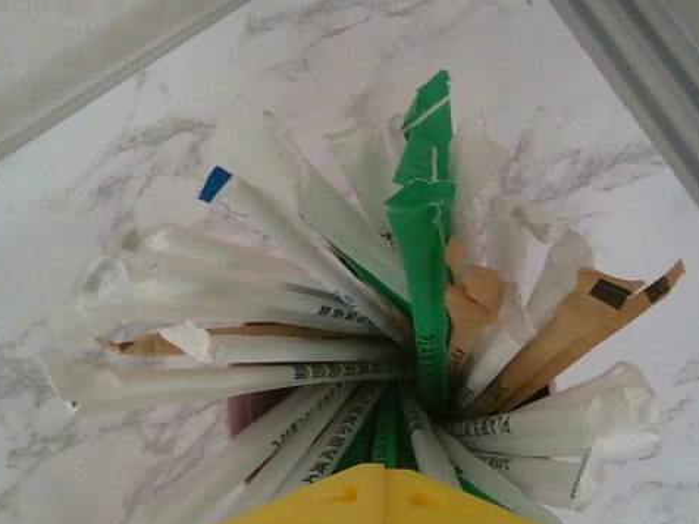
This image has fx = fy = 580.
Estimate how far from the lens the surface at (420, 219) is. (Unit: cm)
11 cm

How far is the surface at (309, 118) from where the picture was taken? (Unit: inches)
15 in

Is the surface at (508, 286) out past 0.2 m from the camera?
no

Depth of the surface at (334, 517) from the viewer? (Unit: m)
0.07 m

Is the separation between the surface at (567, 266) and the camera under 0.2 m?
yes

